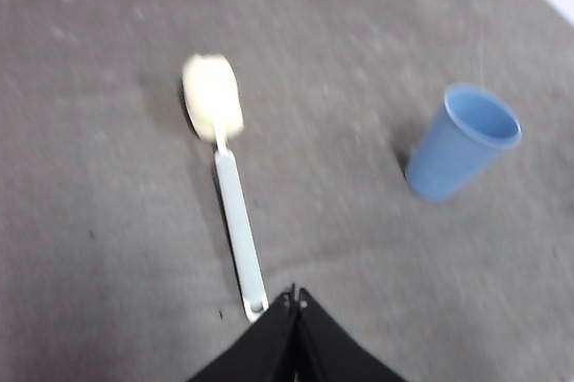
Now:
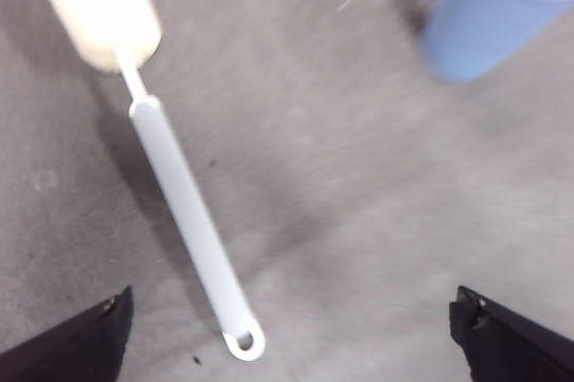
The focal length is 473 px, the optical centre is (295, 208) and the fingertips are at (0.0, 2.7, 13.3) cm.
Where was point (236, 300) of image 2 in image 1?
[257, 281]
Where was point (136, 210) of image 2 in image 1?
[201, 217]
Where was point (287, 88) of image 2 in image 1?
[313, 174]
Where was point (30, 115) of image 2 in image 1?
[148, 149]
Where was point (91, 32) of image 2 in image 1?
[203, 110]
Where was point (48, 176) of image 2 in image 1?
[151, 186]
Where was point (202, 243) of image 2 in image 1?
[243, 243]
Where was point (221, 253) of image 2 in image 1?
[254, 251]
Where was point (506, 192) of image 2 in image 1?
[450, 269]
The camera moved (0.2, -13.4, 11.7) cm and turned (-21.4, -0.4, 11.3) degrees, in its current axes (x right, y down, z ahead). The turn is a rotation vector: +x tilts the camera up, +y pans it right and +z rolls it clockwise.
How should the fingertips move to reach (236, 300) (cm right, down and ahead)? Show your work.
Same point in image 1: (257, 281)
Lens distortion: small
With the camera's turn undone = (257, 281) rotated by (21.4, 0.4, -11.3) degrees = (257, 109)
Disparity in y = 109 - 300 = -191 px
Pixels from centre = 109 - 208 = -99 px
Depth = (focal length * move down - pixels from centre * move ahead) / disparity = (473 * (-13.4) - (-99) * 11.7) / (-191) = (-6338.2 - (-1158.3)) / (-191) = -5179.9 / (-191) = 27.1 cm
Right of the camera = (x - centre x) * depth / focal length = (236 - 295) * 27.1 / 473 = -3.4 cm
Down from the camera = (y - centre y) * depth / focal length = (300 - 208) * 27.1 / 473 = 5.3 cm
From the fingertips = (right, down, depth) - fingertips = (-3.4, 5.3, 27.1) - (0.0, 2.7, 13.3) = (-3.4, 2.6, 13.8) cm
If I closed now, would that point be between the fingertips? no
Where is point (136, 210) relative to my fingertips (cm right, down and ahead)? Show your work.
Same point in image 1: (201, 217)
Lens distortion: small
With the camera's turn undone = (201, 217) rotated by (21.4, 0.4, -11.3) degrees = (185, 54)
Disparity in y = 54 - 210 = -156 px
Pixels from centre = 54 - 208 = -154 px
Depth = (focal length * move down - pixels from centre * move ahead) / disparity = (473 * (-13.4) - (-154) * 11.7) / (-156) = (-6338.2 - (-1801.8)) / (-156) = -4536.4 / (-156) = 29.1 cm
Right of the camera = (x - centre x) * depth / focal length = (136 - 295) * 29.1 / 473 = -9.8 cm
Down from the camera = (y - centre y) * depth / focal length = (210 - 208) * 29.1 / 473 = 0.1 cm
From the fingertips = (right, down, depth) - fingertips = (-9.8, 0.1, 29.1) - (0.0, 2.7, 13.3) = (-9.8, -2.6, 15.8) cm
If I closed now, would that point be between the fingertips? no
